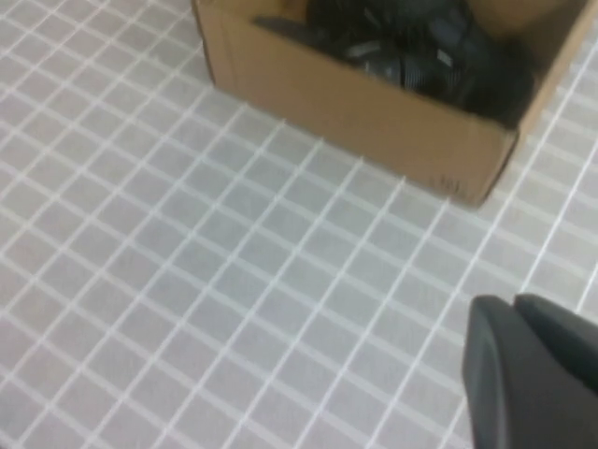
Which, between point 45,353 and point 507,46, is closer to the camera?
point 45,353

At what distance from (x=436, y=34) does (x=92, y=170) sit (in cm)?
37.6

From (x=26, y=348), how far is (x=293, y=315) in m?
0.239

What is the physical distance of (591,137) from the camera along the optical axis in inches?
22.76

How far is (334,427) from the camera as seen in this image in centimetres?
46.0

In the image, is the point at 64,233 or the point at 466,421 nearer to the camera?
the point at 466,421

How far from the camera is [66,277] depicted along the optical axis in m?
0.533

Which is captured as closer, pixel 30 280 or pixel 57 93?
pixel 30 280

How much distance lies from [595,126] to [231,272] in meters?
0.402

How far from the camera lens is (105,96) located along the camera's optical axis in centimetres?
63.2

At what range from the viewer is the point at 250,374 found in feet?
1.583

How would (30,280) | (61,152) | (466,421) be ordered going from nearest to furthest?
(466,421) → (30,280) → (61,152)

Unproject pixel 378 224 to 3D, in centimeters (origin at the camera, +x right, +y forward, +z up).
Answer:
(8.5, 54.4, 0.7)

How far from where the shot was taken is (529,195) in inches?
21.67

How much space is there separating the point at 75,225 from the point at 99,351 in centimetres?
13.3

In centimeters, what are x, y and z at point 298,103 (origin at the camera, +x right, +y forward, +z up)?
(0.8, 56.5, 12.8)

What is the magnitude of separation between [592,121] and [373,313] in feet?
1.037

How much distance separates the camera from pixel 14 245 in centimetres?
55.1

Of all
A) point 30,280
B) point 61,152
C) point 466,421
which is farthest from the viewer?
point 61,152

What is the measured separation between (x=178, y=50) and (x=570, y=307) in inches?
19.43

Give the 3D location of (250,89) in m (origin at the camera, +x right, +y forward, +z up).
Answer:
(-0.042, 0.595, 0.150)

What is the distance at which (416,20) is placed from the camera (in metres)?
0.558

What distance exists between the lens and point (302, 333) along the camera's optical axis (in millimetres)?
497
